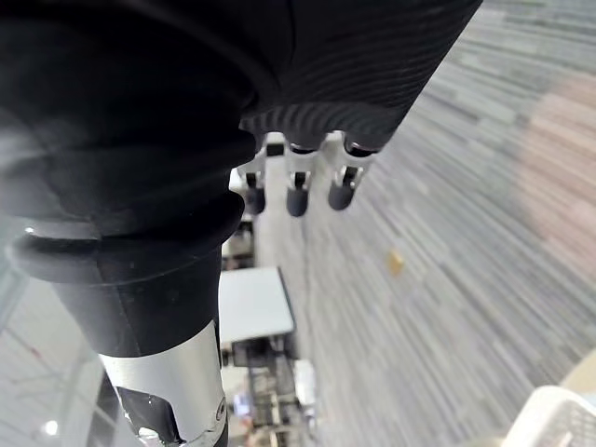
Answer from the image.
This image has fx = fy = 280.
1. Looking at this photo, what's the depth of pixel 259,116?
3.2 inches.
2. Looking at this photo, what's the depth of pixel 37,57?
1.2 inches.
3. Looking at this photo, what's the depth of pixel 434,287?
44.0 inches.
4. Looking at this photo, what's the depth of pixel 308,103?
3.0 inches.
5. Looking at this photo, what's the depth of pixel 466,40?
32.7 inches.
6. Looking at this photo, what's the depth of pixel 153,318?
2.5 inches.
